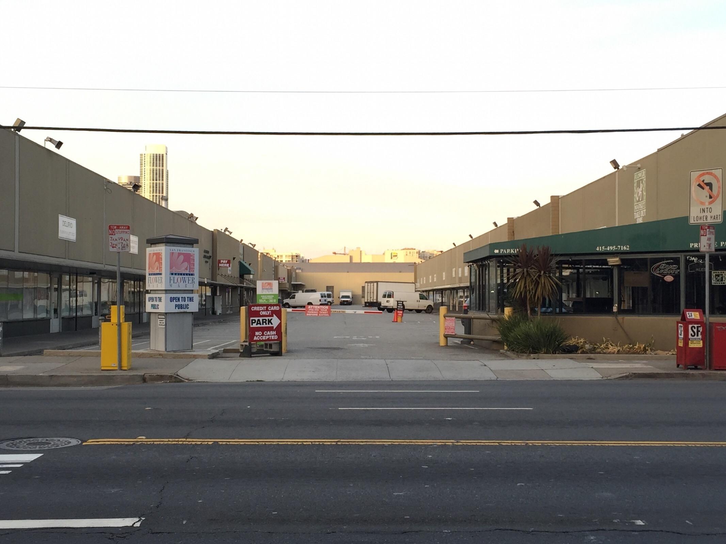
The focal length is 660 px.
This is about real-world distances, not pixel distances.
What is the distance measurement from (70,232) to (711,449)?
25541 millimetres

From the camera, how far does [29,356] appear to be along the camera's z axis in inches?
762

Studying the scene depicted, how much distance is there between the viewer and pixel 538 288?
20.8 metres

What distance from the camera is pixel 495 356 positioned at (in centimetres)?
2012

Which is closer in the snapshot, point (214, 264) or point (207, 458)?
point (207, 458)

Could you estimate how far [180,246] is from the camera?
1939cm

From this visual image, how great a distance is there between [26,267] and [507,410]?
876 inches

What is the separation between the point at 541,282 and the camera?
20749mm

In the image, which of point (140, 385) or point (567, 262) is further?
point (567, 262)

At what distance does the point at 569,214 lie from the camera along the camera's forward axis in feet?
124

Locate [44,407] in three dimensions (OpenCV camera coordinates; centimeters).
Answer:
(-559, 237, 1163)

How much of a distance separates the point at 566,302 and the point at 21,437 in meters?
16.8

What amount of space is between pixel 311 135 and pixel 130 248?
563cm

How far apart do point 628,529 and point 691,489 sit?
1577 mm

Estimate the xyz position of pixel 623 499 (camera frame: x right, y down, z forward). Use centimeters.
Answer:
(257, 225, 655)

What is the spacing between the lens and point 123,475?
7.32 m

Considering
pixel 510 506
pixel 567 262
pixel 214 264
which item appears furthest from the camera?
pixel 214 264

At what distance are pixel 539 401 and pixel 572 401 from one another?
1.97ft

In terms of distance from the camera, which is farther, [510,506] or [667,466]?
[667,466]

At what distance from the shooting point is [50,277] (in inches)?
1157

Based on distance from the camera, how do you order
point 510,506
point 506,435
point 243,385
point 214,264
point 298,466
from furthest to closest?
point 214,264, point 243,385, point 506,435, point 298,466, point 510,506

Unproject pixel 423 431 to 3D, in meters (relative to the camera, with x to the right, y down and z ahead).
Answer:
(0.88, 2.31, 9.58)

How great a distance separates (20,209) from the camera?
24019 millimetres
